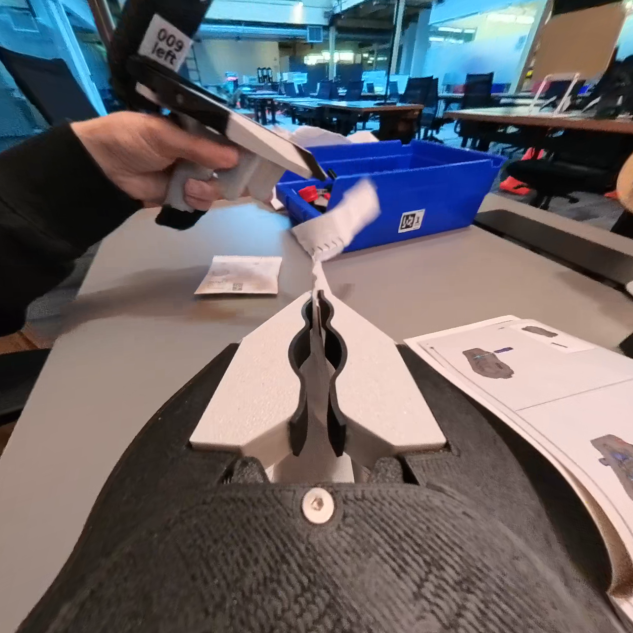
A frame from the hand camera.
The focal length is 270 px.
**Question:** What distance is the torn paper bag at x=338, y=221 from the camera at (inches)?
**Answer:** 7.2 inches.

**Question:** Is point x=471, y=365 nearer than 6 inches to the camera or not?
**Answer:** No

**Question:** Find the distance between point x=598, y=415 and the camera. Measure in inches.
**Answer:** 6.1 inches or so.

**Question:** Along the camera's viewing axis, how much farther is point x=552, y=389 than point x=38, y=546 (inches)?
**Answer:** Depth difference is 1.4 inches.

**Question:** How far into the scene is point x=632, y=386, counting from the camera (inches)?
**Answer:** I'd say 6.8 inches.

**Question:** In this picture, how far from the camera is point x=242, y=127 (inches)?
**Answer:** Roughly 7.3 inches.

**Question:** what depth is point x=271, y=193 at
Measure in inches.
**Answer:** 11.0 inches from the camera.

